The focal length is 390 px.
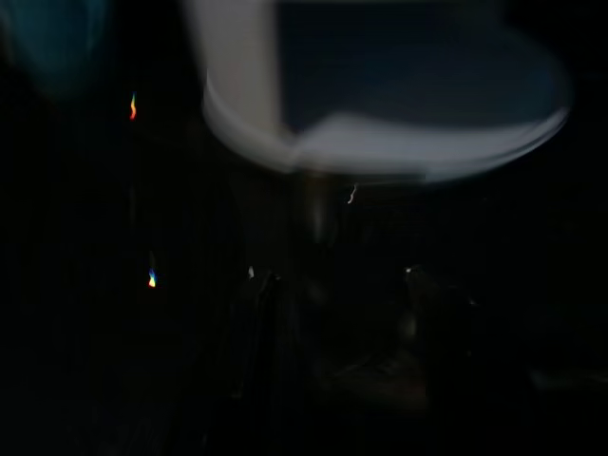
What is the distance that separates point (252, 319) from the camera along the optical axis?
8.0 cm

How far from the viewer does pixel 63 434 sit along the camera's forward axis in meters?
0.13

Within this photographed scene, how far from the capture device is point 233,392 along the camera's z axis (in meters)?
0.07

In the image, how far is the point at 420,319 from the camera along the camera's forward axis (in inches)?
3.65

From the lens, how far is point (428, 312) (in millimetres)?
90

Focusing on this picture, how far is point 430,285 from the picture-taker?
0.10 meters

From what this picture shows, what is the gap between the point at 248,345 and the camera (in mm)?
75
